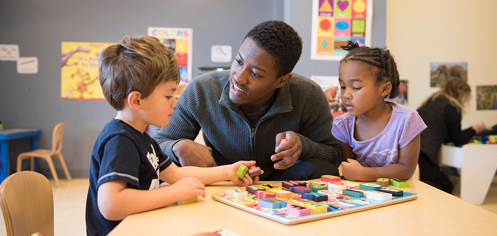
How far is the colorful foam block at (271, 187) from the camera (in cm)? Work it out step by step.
Edge pixels: (258, 185), (280, 189)
True size: about 5.8 cm
Apparent size = sqrt((280 - 258)^2 + (189 - 185)^2) = 22 px
Focal length: about 320 px
Distance from the camera = focal length * true size / apparent size = 320 * 5.8 / 22 = 84.4 cm
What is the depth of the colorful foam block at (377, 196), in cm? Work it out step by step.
Edge pixels: (366, 194), (392, 197)
True size: about 5.8 cm
Apparent size = sqrt((392 - 366)^2 + (197 - 194)^2) = 26 px
Distance from the camera = focal length * true size / apparent size = 320 * 5.8 / 26 = 71.4 cm
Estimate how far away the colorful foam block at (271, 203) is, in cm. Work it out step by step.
Edge pixels: (258, 203), (287, 203)
True size: about 5.7 cm
Apparent size = 287 - 258 = 29 px
Distance from the camera = focal length * true size / apparent size = 320 * 5.7 / 29 = 62.9 cm
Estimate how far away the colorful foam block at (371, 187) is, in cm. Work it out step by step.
Edge pixels: (359, 186), (381, 187)
True size: about 5.7 cm
Apparent size = sqrt((381 - 359)^2 + (187 - 186)^2) = 22 px
Distance from the camera = focal length * true size / apparent size = 320 * 5.7 / 22 = 82.9 cm
